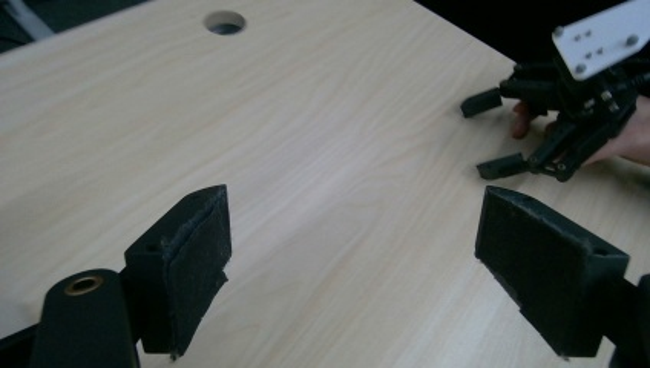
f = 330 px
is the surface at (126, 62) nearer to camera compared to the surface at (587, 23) No.
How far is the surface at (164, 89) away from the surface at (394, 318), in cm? 30.2 cm.
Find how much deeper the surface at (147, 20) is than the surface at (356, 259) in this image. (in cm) 10.9 cm.
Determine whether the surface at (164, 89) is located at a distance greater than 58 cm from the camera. No.
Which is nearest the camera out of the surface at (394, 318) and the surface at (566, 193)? The surface at (394, 318).
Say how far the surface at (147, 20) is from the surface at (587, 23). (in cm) 43.2 cm.
